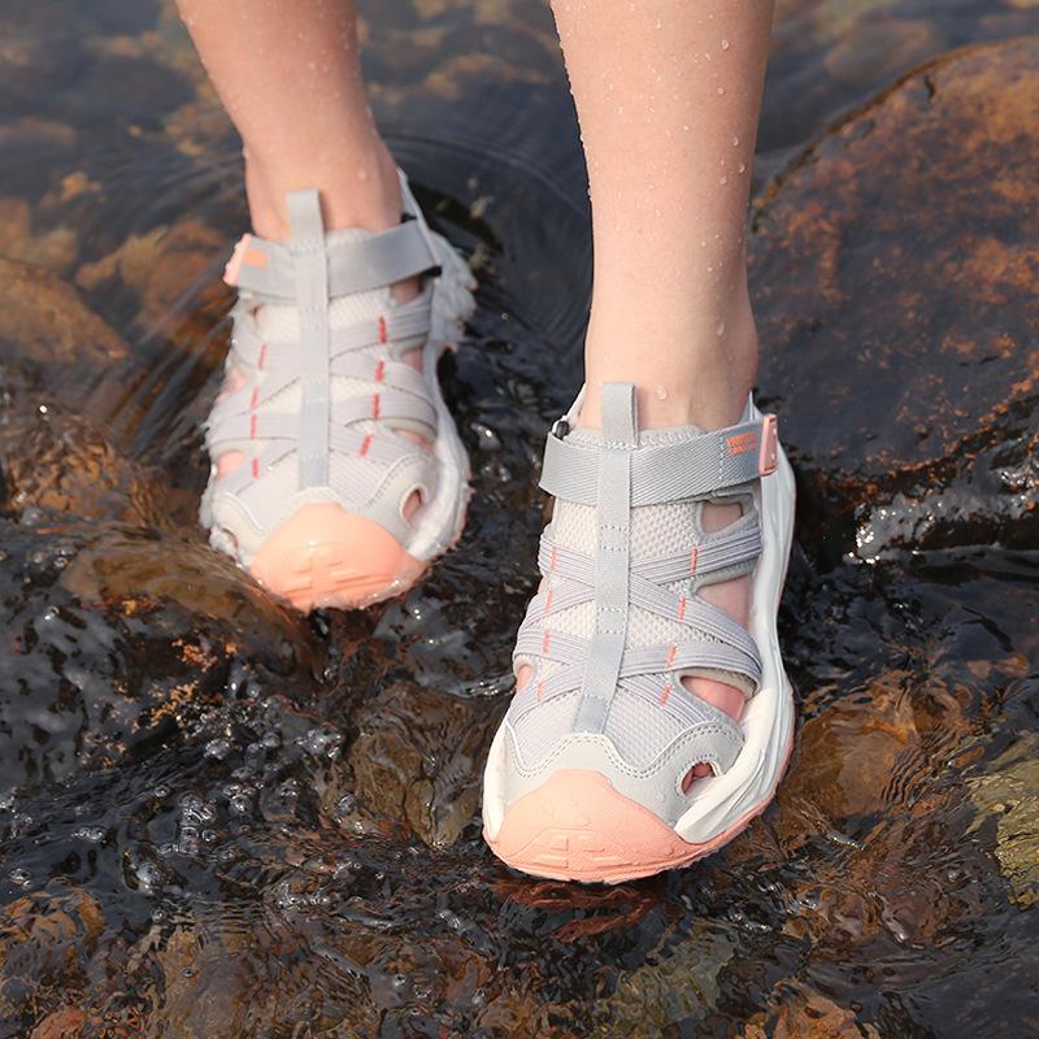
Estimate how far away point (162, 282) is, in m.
1.473
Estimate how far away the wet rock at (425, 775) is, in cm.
119.9
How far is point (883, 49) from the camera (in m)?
1.518
